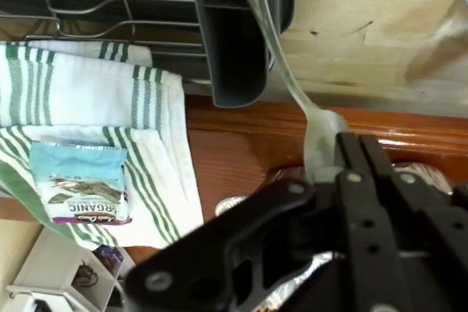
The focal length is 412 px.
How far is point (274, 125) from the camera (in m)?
0.426
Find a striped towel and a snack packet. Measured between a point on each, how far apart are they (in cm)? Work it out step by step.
Striped towel: at (79, 88), depth ≈ 41.7 cm
Snack packet: at (82, 183), depth ≈ 42.7 cm
Difference across the image ≈ 9.8 cm
Depth difference = 42.7 - 41.7 = 1.0 cm
Total distance = sqrt(difference across the image^2 + depth difference^2) = sqrt(9.8^2 + 1.0^2) = 9.9 cm
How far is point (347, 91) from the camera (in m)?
0.574
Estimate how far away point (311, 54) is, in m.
0.531
